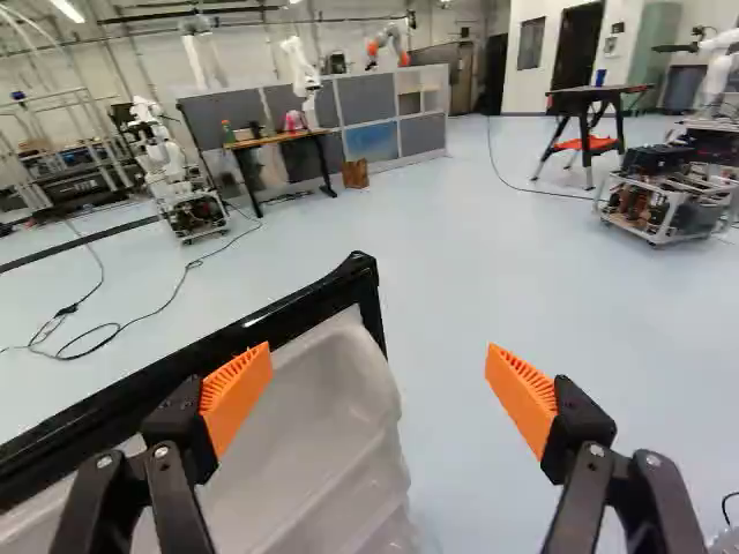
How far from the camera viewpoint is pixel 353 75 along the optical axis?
11.161 feet

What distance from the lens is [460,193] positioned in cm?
304.7

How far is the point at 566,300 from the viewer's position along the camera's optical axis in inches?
57.88

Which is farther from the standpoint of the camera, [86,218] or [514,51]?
[514,51]

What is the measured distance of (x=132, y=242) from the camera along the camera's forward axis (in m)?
2.916

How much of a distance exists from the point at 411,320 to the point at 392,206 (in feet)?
5.964

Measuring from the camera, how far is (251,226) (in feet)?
9.502

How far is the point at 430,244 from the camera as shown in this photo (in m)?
2.152

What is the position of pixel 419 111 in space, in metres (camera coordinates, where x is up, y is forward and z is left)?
(2.609, 4.039, -0.564)

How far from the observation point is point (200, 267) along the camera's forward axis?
225.8 centimetres

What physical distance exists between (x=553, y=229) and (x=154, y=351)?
2.759m

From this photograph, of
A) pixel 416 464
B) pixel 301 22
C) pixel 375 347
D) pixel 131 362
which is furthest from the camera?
pixel 301 22

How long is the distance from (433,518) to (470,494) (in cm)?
13.3

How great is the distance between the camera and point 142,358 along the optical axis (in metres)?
1.427

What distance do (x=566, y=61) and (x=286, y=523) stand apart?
9411 mm

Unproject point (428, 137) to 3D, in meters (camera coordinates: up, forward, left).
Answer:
(2.348, 4.284, -0.741)

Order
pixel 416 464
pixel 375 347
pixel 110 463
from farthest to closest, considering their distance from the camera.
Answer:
pixel 416 464, pixel 375 347, pixel 110 463

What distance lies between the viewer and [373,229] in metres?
2.506

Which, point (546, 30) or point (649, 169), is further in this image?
point (546, 30)

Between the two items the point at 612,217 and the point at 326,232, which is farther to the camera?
the point at 326,232

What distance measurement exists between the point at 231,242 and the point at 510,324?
8.108 ft

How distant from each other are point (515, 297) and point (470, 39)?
9463 mm

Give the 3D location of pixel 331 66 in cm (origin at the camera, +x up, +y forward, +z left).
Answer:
(279.4, 342.9, 62.1)
